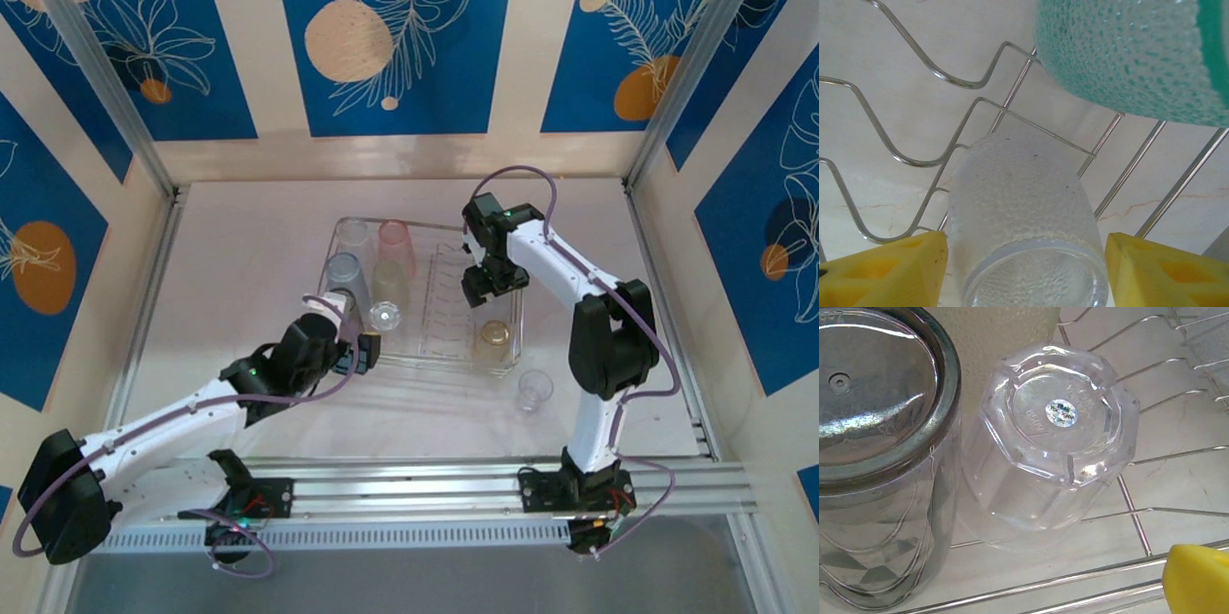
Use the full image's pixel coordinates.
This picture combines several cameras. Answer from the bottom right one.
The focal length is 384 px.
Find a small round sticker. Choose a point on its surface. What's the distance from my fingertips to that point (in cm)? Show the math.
Where the fingertips would meet: at (977, 565), depth ~ 9.4 cm
Small round sticker: at (1060, 412), depth ~ 15.6 cm
Forward = object depth - fingertip depth = 15.6 - 9.4 = 6.2 cm
Right of the fingertips ~ 3.5 cm
Down from the fingertips ~ -3.9 cm
Straight-line distance = sqrt(forward**2 + right**2 + down**2) = sqrt(6.2**2 + 3.5**2 + (-3.9)**2) = 8.1 cm
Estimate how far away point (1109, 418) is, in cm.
15.9
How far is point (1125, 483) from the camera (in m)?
0.271
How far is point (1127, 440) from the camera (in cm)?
15.8
